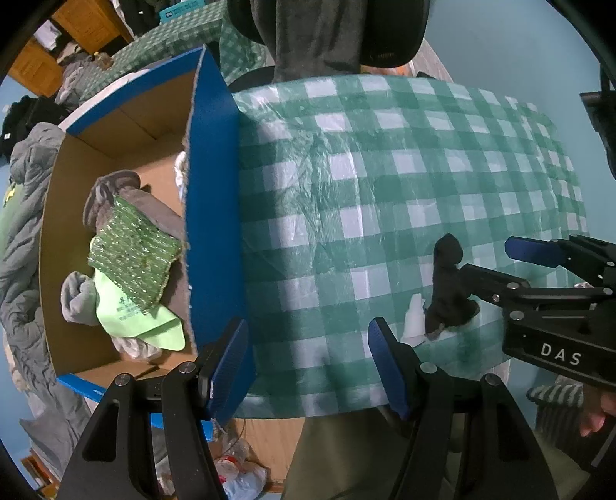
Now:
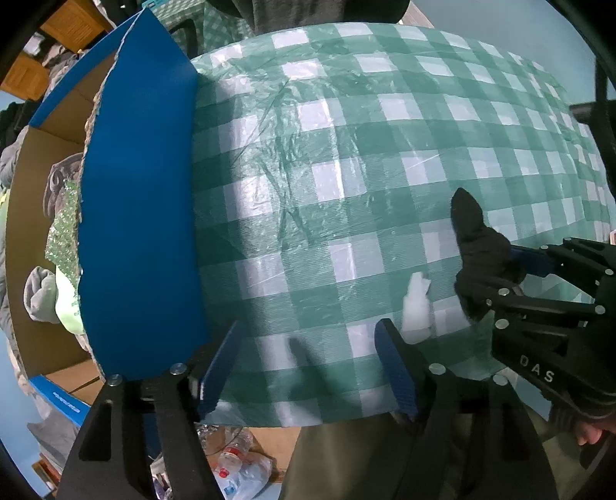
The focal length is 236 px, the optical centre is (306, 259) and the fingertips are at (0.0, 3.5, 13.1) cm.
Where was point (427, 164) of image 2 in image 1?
[426, 210]
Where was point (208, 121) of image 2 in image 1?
[252, 161]
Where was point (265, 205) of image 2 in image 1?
[303, 238]
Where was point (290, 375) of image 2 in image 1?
[316, 372]
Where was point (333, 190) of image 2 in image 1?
[355, 229]
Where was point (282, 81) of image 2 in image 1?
[315, 132]
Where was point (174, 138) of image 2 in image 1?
[229, 176]
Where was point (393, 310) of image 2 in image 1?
[396, 321]
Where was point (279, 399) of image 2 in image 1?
[305, 392]
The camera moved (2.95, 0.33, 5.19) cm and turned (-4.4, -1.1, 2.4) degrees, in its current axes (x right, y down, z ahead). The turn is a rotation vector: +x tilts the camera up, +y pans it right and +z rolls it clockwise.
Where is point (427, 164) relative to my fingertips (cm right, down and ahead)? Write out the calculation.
Same point in image 1: (426, 210)
Lens distortion: too large to triangulate
Depth by eye ≈ 15.6 cm
Right of the camera ≈ 9.4 cm
Down from the camera ≈ -7.4 cm
From the fingertips = (right, down, depth) − fingertips = (9.4, -7.4, 15.6) − (0.0, 3.5, 13.1) = (9.4, -10.9, 2.5) cm
Would the fingertips close on that exact spot? no
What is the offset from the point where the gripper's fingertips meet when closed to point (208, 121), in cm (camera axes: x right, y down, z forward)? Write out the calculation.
Same point in image 1: (252, 161)
Lens distortion: too large to triangulate
Depth by eye ≈ 16.9 cm
Right of the camera ≈ -8.7 cm
Down from the camera ≈ -12.1 cm
From the fingertips = (right, down, depth) − fingertips = (-8.7, -12.1, 16.9) − (0.0, 3.5, 13.1) = (-8.7, -15.6, 3.8) cm
Would the fingertips close on that exact spot? no
